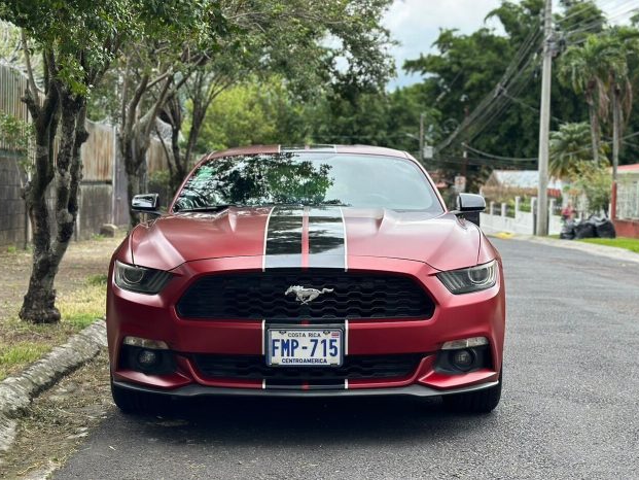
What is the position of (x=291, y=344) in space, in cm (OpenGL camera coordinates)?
(-13, -50, -486)

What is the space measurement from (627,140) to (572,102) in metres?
4.21

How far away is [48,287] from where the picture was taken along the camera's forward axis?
26.8ft

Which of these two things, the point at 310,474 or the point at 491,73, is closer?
the point at 310,474

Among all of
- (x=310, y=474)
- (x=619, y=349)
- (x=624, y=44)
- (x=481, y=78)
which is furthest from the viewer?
(x=481, y=78)

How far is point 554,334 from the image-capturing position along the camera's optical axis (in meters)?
8.82

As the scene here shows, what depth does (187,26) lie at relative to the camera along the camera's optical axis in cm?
600

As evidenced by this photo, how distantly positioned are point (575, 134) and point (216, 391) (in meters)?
57.8

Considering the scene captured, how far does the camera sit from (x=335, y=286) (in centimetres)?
492

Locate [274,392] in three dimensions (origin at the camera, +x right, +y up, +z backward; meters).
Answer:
(-0.22, -0.73, -4.89)

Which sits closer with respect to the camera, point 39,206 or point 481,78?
point 39,206

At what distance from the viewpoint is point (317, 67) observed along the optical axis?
712 inches

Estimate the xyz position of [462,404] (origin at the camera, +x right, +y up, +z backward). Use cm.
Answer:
(77, -89, -554)

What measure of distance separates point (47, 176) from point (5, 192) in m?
8.92

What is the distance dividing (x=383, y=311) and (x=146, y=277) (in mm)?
1199

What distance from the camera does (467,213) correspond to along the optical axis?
21.7 ft

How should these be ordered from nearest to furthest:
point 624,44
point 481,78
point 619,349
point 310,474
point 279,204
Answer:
point 310,474 → point 279,204 → point 619,349 → point 624,44 → point 481,78

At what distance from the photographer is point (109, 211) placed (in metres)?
25.5

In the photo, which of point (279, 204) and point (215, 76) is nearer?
point (279, 204)

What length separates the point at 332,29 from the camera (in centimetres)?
1640

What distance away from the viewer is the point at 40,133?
7.90 metres

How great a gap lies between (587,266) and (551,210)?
2322cm

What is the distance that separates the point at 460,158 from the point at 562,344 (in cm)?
6067
